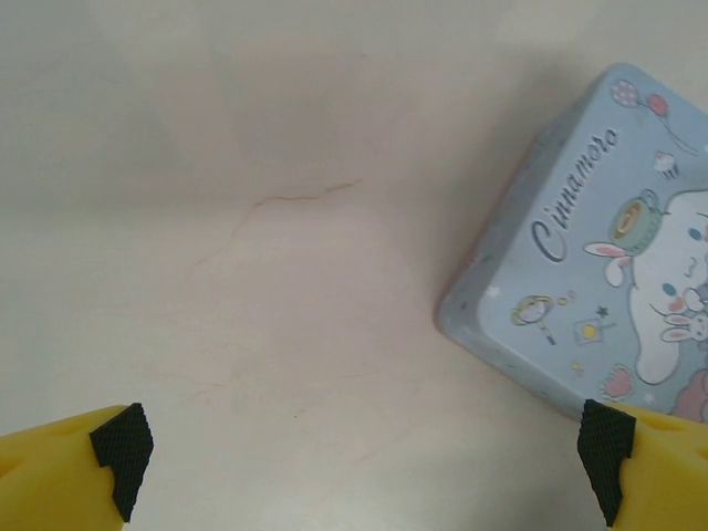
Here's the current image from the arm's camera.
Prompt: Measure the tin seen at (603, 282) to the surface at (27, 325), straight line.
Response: Approx. 0.312m.

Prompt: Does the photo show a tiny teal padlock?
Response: No.

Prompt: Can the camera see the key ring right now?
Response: No.

